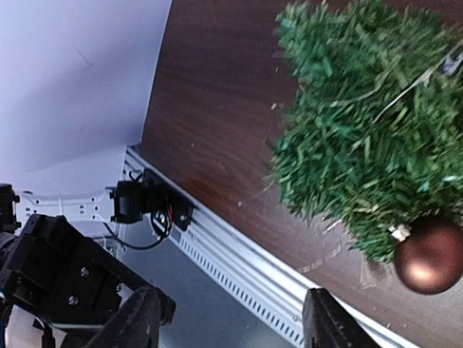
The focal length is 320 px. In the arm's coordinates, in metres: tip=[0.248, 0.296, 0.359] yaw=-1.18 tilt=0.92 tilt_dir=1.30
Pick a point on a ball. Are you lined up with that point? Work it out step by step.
Ball: pixel (431, 260)
Spot straight below the gripper: (378, 232)
Gap right in the image ≈ 0.039 m
Gap up in the image ≈ -0.011 m
Image right, in the arm's axes = (cos(yaw), sin(yaw)) = (cos(-1.18), sin(-1.18)) = (0.381, -0.925)
Image up, in the arm's axes = (-sin(yaw), cos(yaw)) = (0.925, 0.381)
Move = gap right · image right + gap up · image up = 0.039 · (0.381, -0.925) + (-0.011) · (0.925, 0.381) = (0.005, -0.040) m
New position = tip + move = (0.248, 0.296) + (0.005, -0.040) = (0.253, 0.256) m
Distance to move = √(0.005² + (-0.040)²) = 0.040 m
Lined up (within 0.02 m)? 0.040 ≥ 0.02, so no
